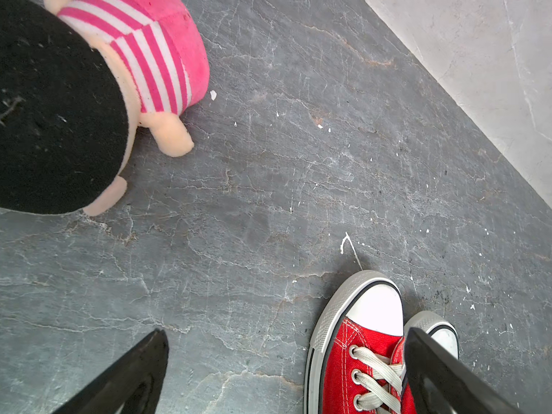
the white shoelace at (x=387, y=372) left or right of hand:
Right.
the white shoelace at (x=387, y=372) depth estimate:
0.203 m.
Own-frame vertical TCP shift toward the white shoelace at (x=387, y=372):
Down.
